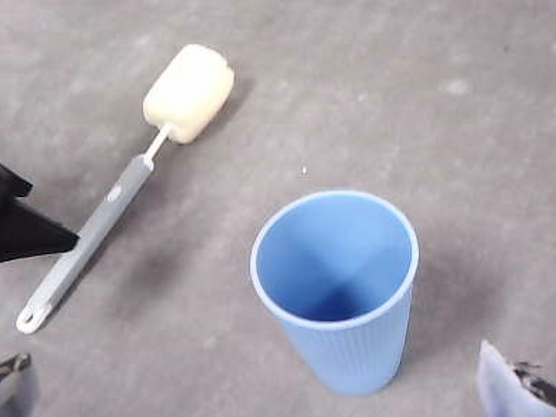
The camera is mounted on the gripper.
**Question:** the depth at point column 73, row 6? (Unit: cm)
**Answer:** 70.9 centimetres

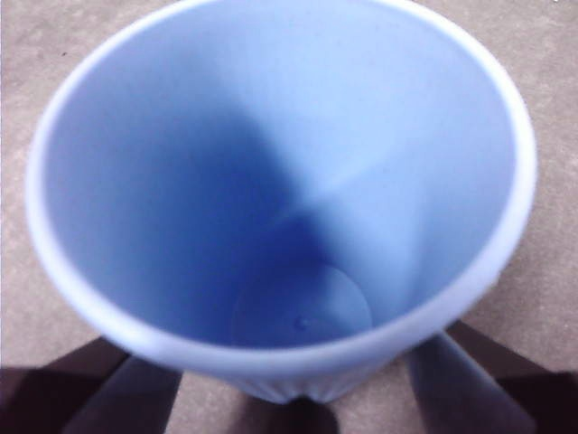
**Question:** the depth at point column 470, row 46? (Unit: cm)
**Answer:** 7.3 centimetres

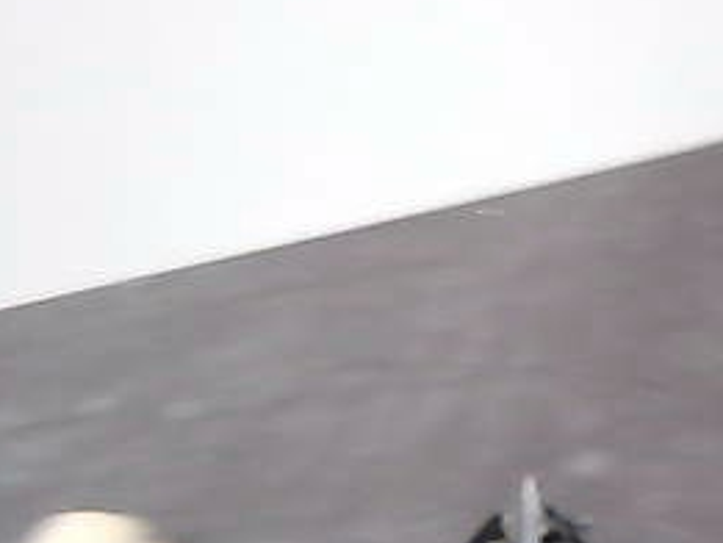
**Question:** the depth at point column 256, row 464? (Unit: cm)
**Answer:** 62.0 centimetres

